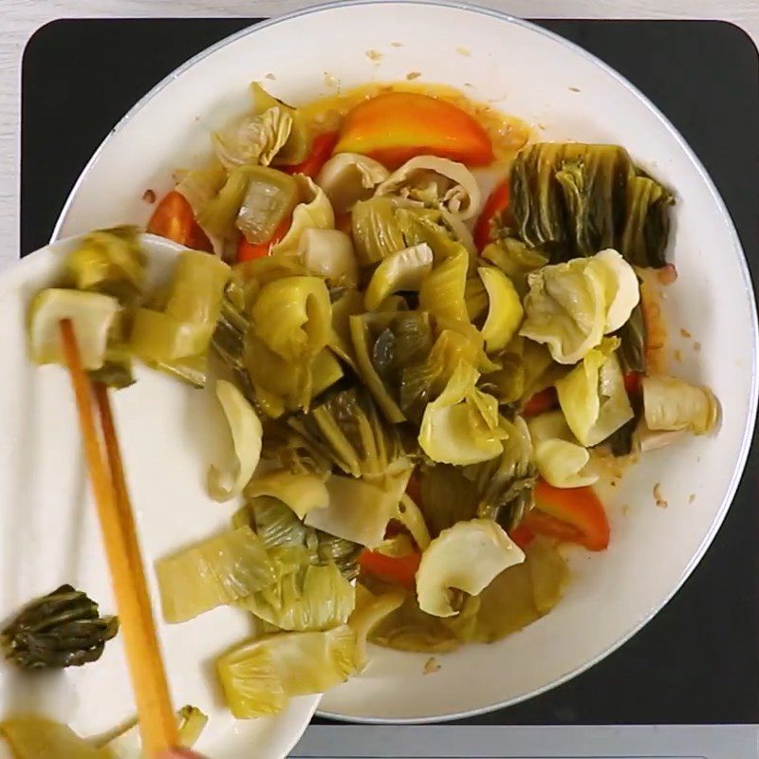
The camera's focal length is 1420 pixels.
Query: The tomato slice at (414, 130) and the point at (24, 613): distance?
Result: 259 mm
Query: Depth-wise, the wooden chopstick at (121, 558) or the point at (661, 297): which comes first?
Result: The wooden chopstick at (121, 558)
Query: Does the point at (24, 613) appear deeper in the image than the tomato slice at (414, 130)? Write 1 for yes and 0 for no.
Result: 0
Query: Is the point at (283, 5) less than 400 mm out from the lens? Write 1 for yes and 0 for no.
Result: 0
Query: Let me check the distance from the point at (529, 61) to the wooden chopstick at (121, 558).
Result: 268 mm
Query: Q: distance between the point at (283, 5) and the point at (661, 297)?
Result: 212 mm
